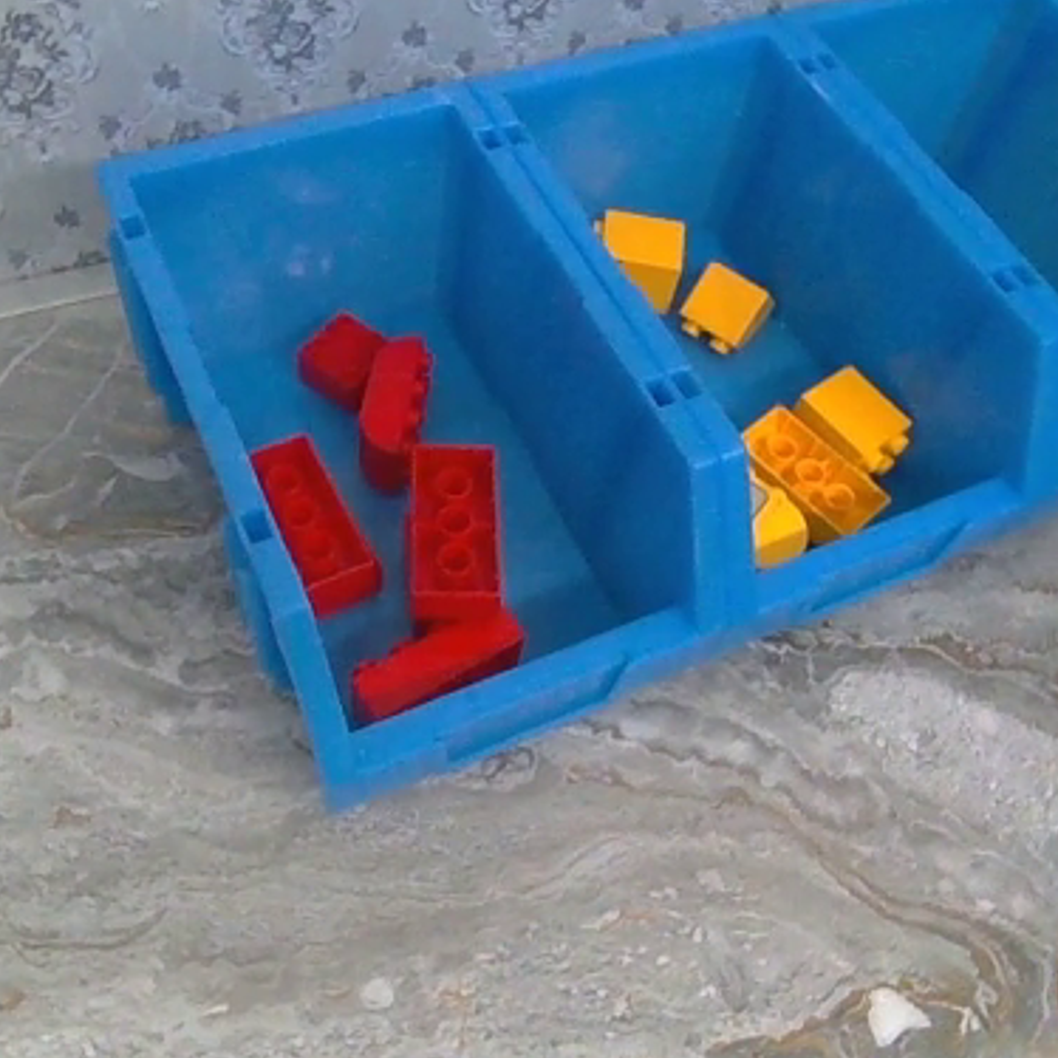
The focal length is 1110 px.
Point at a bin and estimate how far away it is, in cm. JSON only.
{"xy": [502, 705], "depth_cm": 37.5}
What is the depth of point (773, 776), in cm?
42.7
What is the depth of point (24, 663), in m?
0.425
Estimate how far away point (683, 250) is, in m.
0.533
